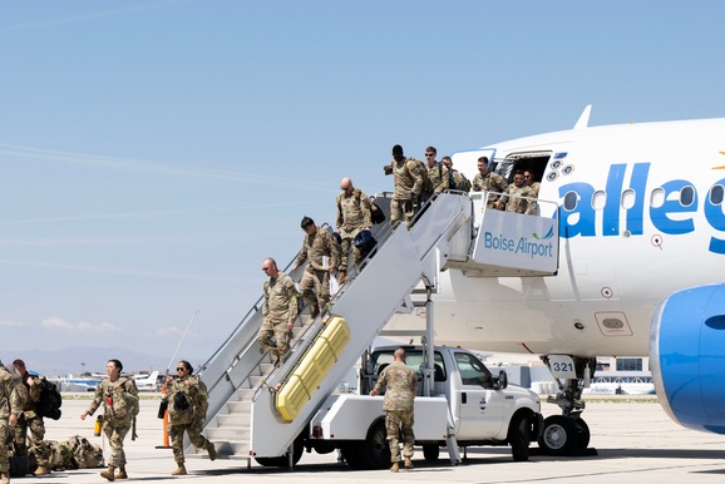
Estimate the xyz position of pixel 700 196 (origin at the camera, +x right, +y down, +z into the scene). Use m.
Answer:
(5.36, -0.73, 23.48)

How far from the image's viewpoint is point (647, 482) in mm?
19691

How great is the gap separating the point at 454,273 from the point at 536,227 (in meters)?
1.81

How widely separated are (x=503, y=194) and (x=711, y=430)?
5.93m

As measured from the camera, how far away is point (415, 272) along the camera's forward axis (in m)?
23.1

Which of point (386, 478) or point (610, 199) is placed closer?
point (386, 478)

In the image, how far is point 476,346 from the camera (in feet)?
88.7

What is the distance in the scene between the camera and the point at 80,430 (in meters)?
40.3

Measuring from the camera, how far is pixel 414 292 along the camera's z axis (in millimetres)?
24806

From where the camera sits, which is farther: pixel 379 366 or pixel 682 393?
pixel 379 366

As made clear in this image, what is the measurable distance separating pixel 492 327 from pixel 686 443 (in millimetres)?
8397

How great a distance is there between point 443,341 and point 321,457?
309 centimetres

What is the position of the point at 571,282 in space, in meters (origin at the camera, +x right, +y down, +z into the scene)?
(3.53, 0.69, 24.87)

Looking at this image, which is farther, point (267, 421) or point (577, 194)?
point (577, 194)

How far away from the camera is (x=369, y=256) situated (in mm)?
23032

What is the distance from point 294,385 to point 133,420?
2351mm

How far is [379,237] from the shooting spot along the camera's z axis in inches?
963

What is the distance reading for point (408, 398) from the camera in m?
21.3

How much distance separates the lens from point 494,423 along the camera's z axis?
79.5 ft

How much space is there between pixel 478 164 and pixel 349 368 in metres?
5.21

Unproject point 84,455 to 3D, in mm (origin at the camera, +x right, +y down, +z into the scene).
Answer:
(-4456, 3436, 23009)
